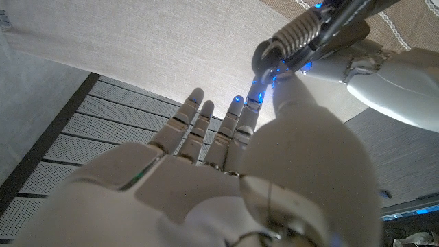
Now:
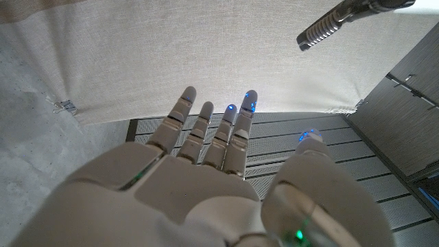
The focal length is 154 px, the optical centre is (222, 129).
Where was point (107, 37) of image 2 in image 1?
out of view
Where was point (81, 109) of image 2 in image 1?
[18, 29]
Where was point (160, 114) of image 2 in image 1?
[121, 79]
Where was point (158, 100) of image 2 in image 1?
[123, 63]
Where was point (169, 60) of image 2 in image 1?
[148, 25]
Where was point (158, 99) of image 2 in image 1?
[123, 61]
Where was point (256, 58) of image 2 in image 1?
[235, 67]
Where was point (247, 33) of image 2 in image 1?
[234, 39]
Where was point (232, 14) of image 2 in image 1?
[224, 13]
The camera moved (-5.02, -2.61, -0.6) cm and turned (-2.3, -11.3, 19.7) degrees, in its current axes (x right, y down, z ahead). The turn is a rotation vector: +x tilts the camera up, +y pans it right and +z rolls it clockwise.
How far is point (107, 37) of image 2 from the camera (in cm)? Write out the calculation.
Match in image 1: out of view, so can't triangulate
Depth ≈ 49.6 cm
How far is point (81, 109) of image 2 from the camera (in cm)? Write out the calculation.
Match in image 1: (18, 29)
Lens distortion: small, but non-square pixels can throw off triangulation
Depth ≈ 67.0 cm
